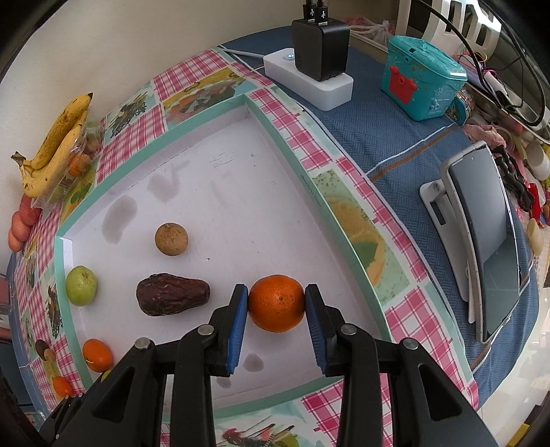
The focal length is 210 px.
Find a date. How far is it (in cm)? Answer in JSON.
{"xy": [172, 293], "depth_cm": 12.5}
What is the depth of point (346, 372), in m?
0.063
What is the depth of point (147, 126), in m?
0.216
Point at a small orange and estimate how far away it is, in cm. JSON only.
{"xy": [277, 303], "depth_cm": 11.3}
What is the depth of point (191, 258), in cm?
15.6
